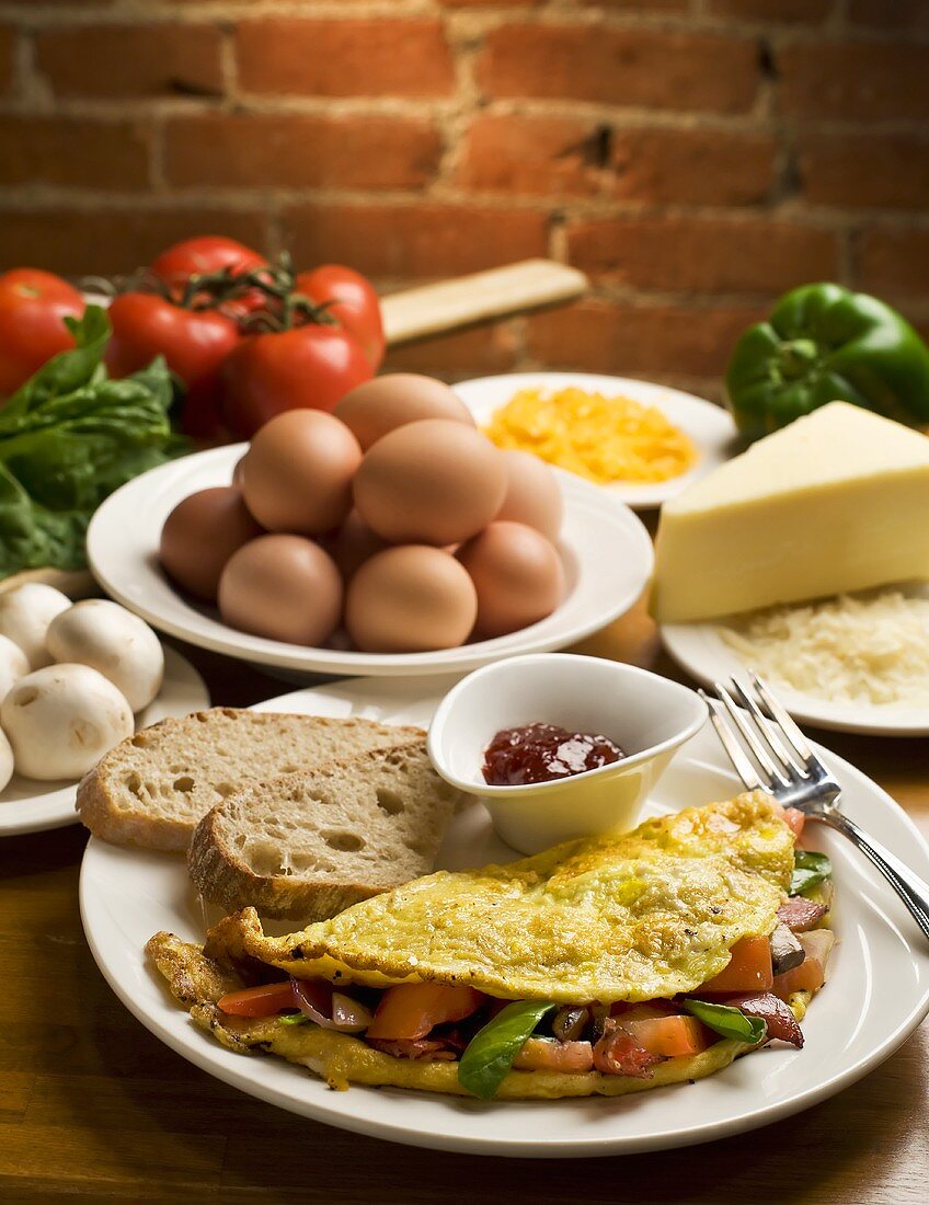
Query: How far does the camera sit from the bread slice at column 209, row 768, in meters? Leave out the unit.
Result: 0.722
